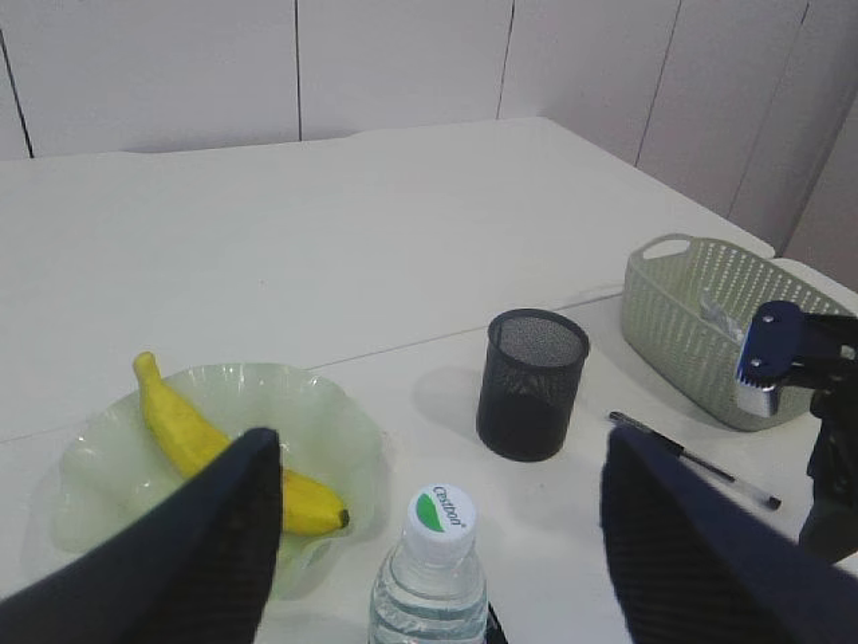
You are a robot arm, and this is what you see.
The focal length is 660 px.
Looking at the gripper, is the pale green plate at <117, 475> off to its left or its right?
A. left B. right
A.
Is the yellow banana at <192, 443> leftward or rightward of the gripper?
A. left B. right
A.
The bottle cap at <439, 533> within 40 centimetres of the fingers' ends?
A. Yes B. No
A.
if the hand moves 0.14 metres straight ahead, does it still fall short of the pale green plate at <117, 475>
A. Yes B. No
A.
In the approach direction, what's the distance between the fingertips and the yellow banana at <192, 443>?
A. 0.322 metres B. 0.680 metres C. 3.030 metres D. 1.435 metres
A.
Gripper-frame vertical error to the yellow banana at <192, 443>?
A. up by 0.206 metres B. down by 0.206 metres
B.
